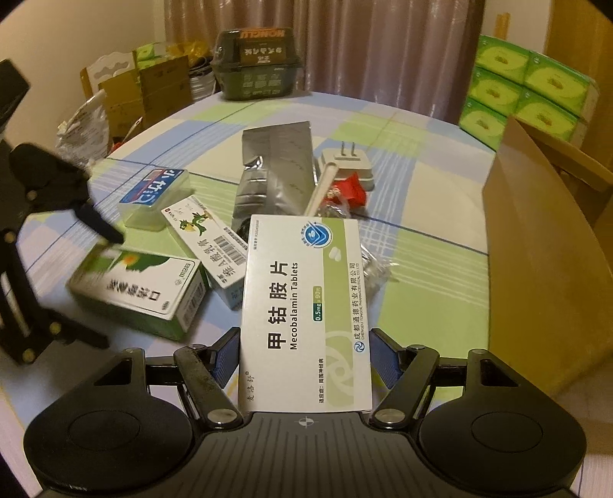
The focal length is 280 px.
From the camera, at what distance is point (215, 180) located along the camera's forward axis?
0.334 m

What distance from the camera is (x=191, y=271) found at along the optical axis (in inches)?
7.61

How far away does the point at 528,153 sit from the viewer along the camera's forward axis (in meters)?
0.182

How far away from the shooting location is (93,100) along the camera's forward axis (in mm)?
732

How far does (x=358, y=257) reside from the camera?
151 millimetres

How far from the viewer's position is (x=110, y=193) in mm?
318

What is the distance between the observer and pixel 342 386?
11.9 centimetres

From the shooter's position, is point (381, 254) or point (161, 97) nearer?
point (381, 254)

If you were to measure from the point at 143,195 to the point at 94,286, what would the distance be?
120 millimetres

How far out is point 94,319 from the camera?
190mm

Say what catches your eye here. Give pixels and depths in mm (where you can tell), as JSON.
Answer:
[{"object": "blue-lidded clear box", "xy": [153, 199]}, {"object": "white plug adapter", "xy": [348, 164], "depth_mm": 311}, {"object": "silver foil pouch", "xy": [275, 168], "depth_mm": 258}, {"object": "green dragon", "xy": [207, 238], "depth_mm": 223}, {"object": "curtain", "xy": [383, 46], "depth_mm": 1066}, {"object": "brown cardboard box", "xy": [543, 259], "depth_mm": 136}]

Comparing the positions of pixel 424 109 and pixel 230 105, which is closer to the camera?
pixel 230 105

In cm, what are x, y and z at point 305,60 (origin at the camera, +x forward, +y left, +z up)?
(119.7, -0.1, 104.9)

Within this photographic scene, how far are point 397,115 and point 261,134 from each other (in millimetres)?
397

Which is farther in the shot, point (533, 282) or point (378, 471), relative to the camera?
point (533, 282)

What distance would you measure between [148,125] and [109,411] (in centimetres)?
126.4

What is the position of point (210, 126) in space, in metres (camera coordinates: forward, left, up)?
(0.454, 0.171, 0.249)

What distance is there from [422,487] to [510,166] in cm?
31.5
